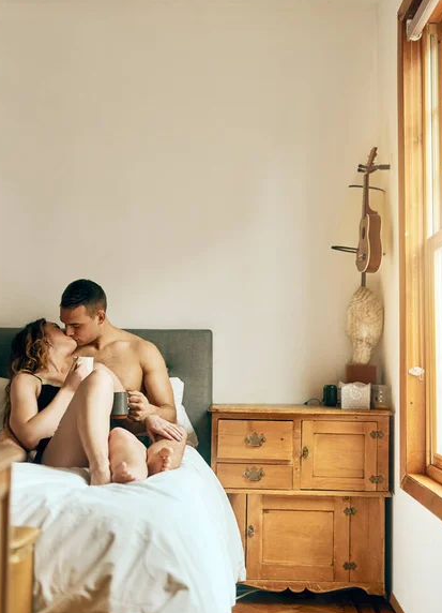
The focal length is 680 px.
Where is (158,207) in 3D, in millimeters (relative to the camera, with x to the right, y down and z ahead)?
(-330, -526, 3619)

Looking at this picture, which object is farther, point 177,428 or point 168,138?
point 168,138

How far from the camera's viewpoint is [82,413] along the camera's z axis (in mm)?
2291

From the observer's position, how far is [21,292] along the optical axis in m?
3.59

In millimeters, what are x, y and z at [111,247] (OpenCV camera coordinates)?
(-578, -315, 3604)

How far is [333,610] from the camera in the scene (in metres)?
2.95

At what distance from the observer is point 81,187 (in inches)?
143

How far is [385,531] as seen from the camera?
3.17m

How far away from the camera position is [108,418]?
235 cm

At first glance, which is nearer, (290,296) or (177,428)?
(177,428)

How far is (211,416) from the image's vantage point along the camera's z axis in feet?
10.8

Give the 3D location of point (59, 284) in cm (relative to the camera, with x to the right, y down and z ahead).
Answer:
(-85, -12, 360)

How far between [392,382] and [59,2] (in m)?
2.66

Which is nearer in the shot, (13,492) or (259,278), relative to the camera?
(13,492)

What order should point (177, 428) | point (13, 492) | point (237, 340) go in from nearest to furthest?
1. point (13, 492)
2. point (177, 428)
3. point (237, 340)

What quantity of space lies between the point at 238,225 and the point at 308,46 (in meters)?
1.04

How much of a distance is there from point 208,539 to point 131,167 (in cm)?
222

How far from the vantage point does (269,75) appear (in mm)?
3660

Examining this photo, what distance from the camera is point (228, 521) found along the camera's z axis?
274cm

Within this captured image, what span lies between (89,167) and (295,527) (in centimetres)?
211

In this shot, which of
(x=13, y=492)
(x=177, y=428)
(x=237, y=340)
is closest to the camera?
(x=13, y=492)

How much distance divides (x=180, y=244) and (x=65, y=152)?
31.3 inches

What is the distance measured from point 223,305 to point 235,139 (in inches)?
35.0
